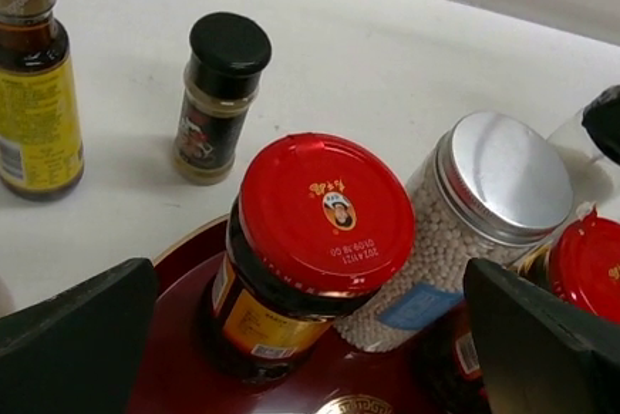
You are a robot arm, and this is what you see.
Side to side, the width of the red-capped jar located at (322,222) is about 2.3 inches.
The 3D distance between the small black-capped bottle located at (229,46) and the red-capped jar located at (322,222) comes to 4.9 inches.
The camera depth at the small black-capped bottle located at (229,46) is 10.7 inches.
